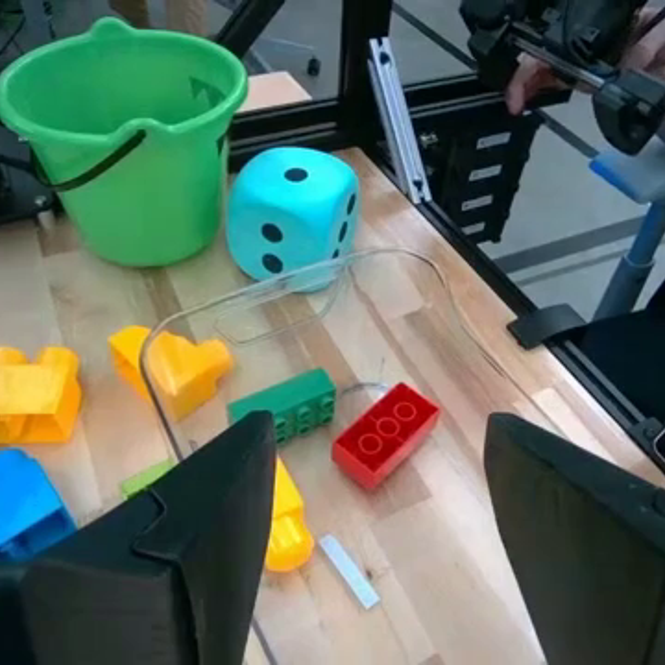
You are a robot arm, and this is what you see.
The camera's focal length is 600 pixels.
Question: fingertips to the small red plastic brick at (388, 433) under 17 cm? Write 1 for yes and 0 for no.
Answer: 0

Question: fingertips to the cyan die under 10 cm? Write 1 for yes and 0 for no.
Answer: 0

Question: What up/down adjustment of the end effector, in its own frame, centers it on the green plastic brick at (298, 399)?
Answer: 9.9 cm down

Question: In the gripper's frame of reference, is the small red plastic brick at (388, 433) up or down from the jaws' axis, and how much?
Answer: 11.7 cm down

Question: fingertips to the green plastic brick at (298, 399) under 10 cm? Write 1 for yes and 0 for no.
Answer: 0

